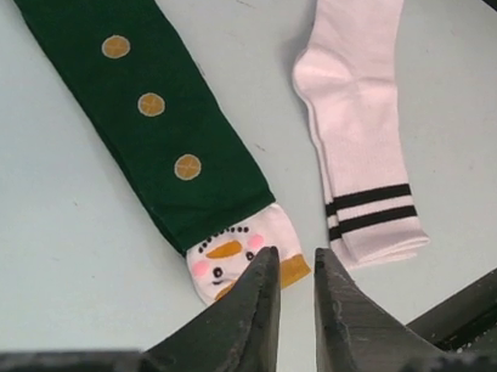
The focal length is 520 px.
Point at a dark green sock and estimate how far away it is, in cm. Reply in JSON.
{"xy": [103, 32], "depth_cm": 34.0}
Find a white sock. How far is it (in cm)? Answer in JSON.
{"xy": [343, 74], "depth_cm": 41.0}
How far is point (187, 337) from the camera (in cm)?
8.4
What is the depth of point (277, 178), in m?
0.39
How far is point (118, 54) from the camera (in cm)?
34.2
